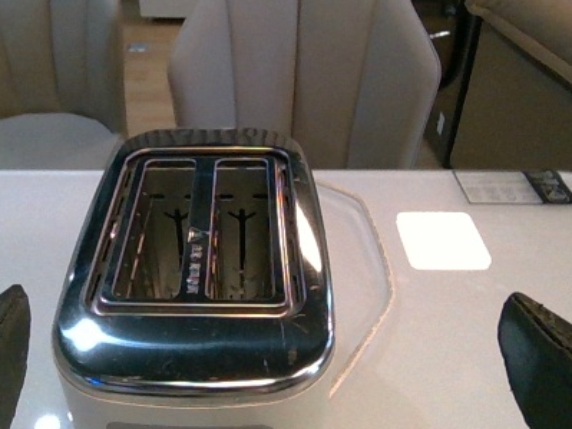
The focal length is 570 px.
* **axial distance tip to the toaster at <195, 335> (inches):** 5.2
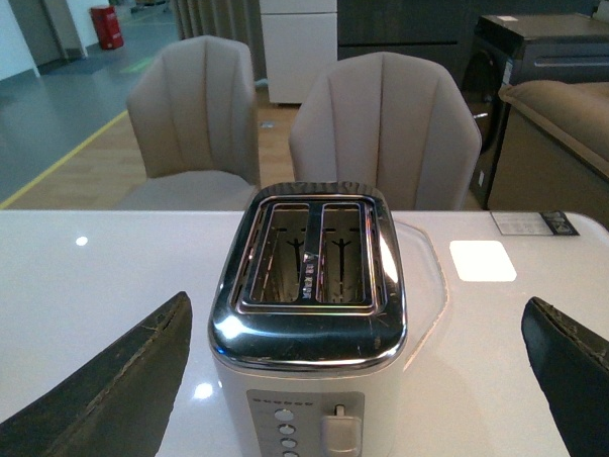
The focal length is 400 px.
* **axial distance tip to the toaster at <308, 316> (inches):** 5.6
